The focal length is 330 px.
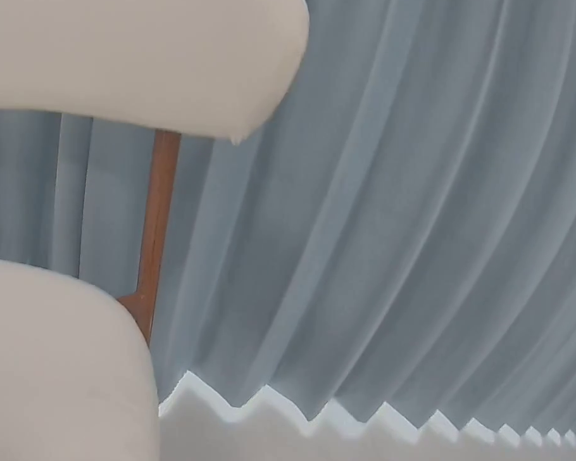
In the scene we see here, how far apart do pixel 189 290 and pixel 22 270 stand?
31.6 cm

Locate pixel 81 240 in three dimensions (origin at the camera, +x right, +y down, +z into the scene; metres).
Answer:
(-0.342, 0.005, 0.483)

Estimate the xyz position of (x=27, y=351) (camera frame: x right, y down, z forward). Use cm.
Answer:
(-19.8, 8.8, 18.6)

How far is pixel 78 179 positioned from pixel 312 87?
0.41 metres

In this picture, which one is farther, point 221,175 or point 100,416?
point 221,175

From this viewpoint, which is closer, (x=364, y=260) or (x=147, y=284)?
(x=147, y=284)

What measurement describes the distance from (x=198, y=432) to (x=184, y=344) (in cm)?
21.5

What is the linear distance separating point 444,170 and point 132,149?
1.718 ft

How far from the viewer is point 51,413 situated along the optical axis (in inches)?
5.97

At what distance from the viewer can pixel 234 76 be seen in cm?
23.8

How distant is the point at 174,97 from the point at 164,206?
0.13 metres

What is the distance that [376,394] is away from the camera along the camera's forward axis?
2.598ft

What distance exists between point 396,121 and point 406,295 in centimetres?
37.3

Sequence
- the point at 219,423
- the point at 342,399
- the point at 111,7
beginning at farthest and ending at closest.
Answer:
the point at 342,399
the point at 219,423
the point at 111,7

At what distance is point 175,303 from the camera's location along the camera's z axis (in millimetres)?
541

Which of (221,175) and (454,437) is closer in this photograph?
(221,175)

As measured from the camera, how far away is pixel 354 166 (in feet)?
1.92

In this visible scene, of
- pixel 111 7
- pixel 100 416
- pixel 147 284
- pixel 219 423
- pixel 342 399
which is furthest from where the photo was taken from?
pixel 342 399

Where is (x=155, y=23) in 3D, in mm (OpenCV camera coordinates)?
(-97, -180, 246)

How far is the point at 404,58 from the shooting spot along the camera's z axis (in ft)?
1.86

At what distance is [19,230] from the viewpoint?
485 millimetres

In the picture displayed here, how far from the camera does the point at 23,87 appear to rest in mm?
251

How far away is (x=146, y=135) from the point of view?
473mm
